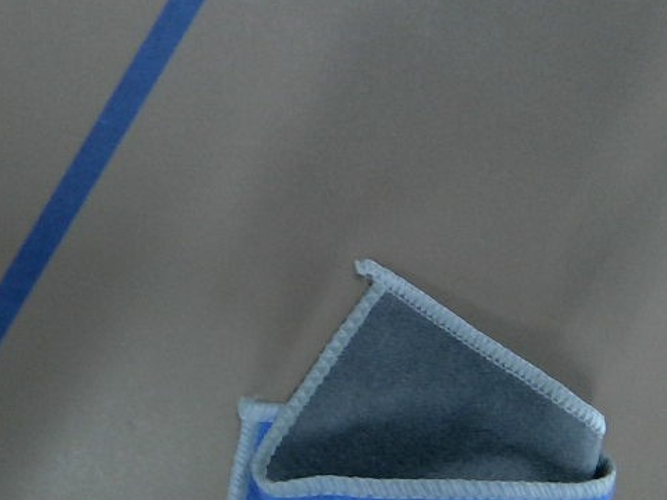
Judging by eye, the surface at (223, 311) is 221mm from the camera.
The picture puts the surface at (655, 303) at a depth of 242mm.
The distance between the lens and the surface at (623, 288) is 240mm.
The surface at (182, 286) has a depth from the camera of 219mm.
Judging by eye, the surface at (178, 257) is 218mm from the camera.
Looking through the camera, the surface at (537, 461) is about 220mm away.
From the viewpoint of this photo, the surface at (159, 456) is 222mm away.
